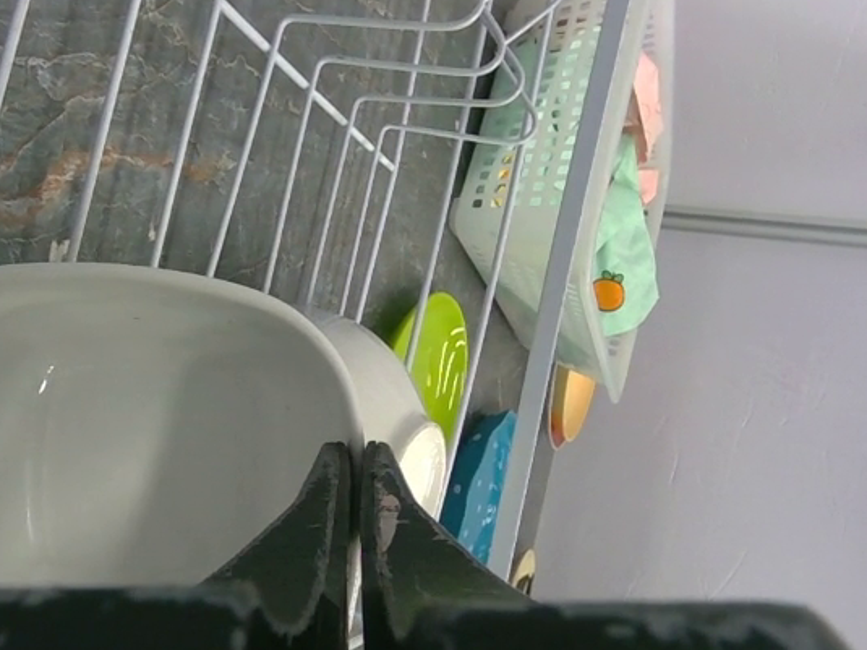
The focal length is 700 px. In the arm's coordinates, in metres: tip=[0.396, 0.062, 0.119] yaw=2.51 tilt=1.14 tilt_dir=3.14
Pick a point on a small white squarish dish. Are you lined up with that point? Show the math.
Small white squarish dish: pixel (102, 406)
Spot straight below the gripper: (192, 412)
Offset right in the picture ≈ -0.010 m
Offset up in the picture ≈ 0.002 m
Picture right, in the arm's axes = (cos(yaw), sin(yaw)) = (cos(2.51), sin(2.51)) = (-0.807, 0.590)
Picture up, in the arm's axes = (-sin(yaw), cos(yaw)) = (-0.590, -0.807)
Move = offset right · picture right + offset up · picture up = -0.010 · (-0.807, 0.590) + 0.002 · (-0.590, -0.807) = (0.007, -0.008) m
Target = tip + move = (0.396, 0.062) + (0.007, -0.008) = (0.403, 0.054) m
Length of the move = √(0.007² + (-0.008)²) = 0.011 m
Lined up (within 0.02 m)? 0.011 < 0.02, so yes
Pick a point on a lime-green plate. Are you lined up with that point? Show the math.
Lime-green plate: pixel (441, 352)
Spot straight below the gripper: (192, 412)
Offset right in the picture ≈ 0.310 m
Offset up in the picture ≈ -0.079 m (as if seen from straight overhead; perspective puts the point's pixel above the landing spot)
Picture right, in the arm's axes = (cos(yaw), sin(yaw)) = (cos(2.51), sin(2.51)) = (-0.807, 0.590)
Picture up, in the arm's axes = (-sin(yaw), cos(yaw)) = (-0.590, -0.807)
Move = offset right · picture right + offset up · picture up = 0.310 · (-0.807, 0.590) + (-0.079) · (-0.590, -0.807) = (-0.204, 0.247) m
Target = tip + move = (0.396, 0.062) + (-0.204, 0.247) = (0.192, 0.309) m
Length of the move = √((-0.204)² + 0.247²) = 0.320 m
Lined up (within 0.02 m)? 0.320 ≥ 0.02, so no
